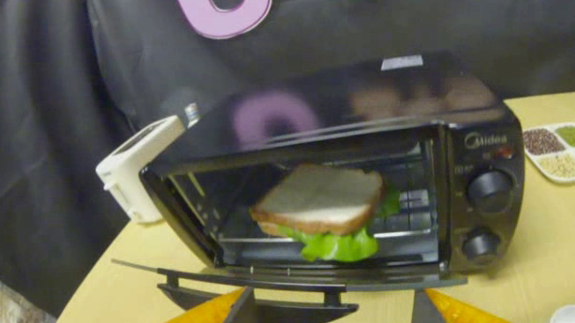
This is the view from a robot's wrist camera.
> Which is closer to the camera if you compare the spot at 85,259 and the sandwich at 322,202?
the sandwich at 322,202
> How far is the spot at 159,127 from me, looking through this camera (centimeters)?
64 cm
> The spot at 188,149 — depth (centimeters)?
29 cm
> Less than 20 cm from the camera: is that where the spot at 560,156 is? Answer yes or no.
no
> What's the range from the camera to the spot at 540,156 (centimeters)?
35 cm
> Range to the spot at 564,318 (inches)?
5 in
